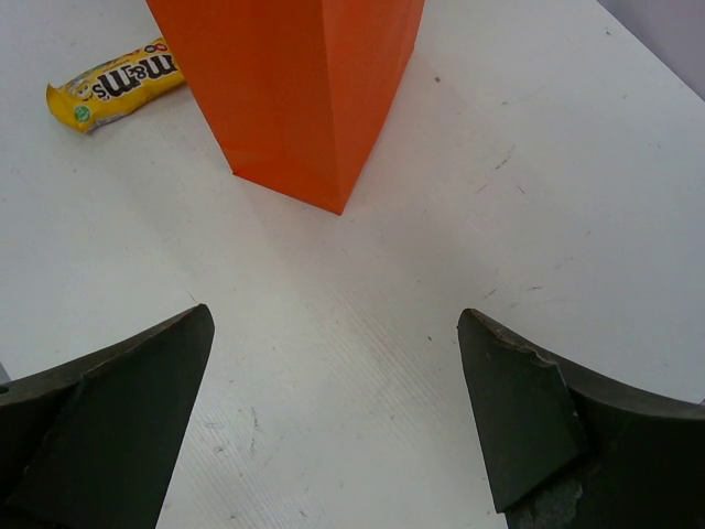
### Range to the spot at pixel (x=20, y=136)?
It's about 40.9 cm away.

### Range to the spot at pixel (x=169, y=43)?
It's about 24.1 cm away.

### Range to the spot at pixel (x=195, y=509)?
It's about 33.6 cm away.

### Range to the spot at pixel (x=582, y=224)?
It's about 41.3 cm away.

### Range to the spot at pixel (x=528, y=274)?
It's about 39.8 cm away.

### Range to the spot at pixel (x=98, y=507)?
It's about 8.5 cm away.

